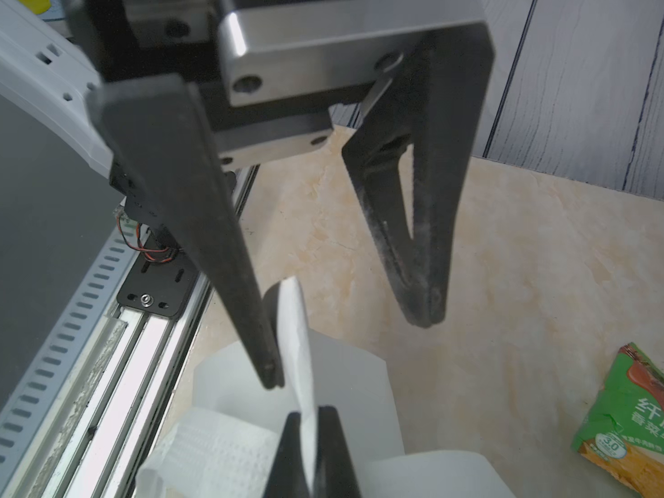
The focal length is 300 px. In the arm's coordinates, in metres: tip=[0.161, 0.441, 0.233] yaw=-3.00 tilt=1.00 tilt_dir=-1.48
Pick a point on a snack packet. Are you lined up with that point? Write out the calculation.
Snack packet: pixel (645, 434)
Going straight down, the gripper lands at: (304, 418)
Offset right in the picture ~ 0.323 m
Offset up in the picture ~ -0.001 m
Picture right, in the arm's axes = (cos(yaw), sin(yaw)) = (cos(-3.00), sin(-3.00)) = (-0.990, -0.141)
Picture up, in the arm's axes = (-sin(yaw), cos(yaw)) = (0.141, -0.990)
Move = offset right * picture right + offset up * picture up = 0.323 * (-0.990, -0.141) + (-0.001) * (0.141, -0.990) = (-0.320, -0.045) m
Goal = tip + move = (0.161, 0.441) + (-0.320, -0.045) = (-0.159, 0.396) m
Length of the move = sqrt((-0.320)**2 + (-0.045)**2) = 0.323 m
Lined up (within 0.02 m)? 0.323 >= 0.02, so no
